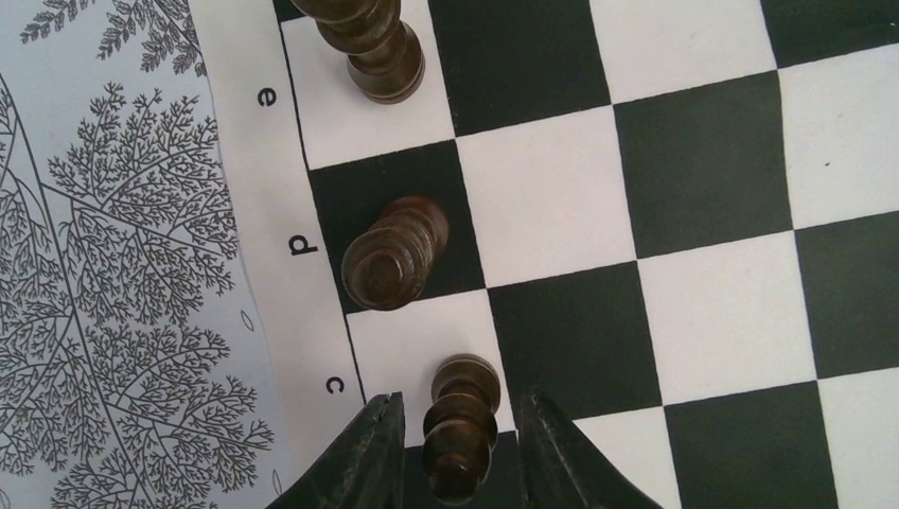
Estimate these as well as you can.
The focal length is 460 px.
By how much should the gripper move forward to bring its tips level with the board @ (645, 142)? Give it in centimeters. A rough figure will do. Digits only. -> 4
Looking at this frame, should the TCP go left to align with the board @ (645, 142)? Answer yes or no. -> No.
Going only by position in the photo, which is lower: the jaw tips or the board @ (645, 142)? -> The jaw tips.
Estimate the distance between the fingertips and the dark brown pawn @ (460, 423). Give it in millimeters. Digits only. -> 12
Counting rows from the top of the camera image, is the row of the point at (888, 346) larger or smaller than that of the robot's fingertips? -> Smaller.
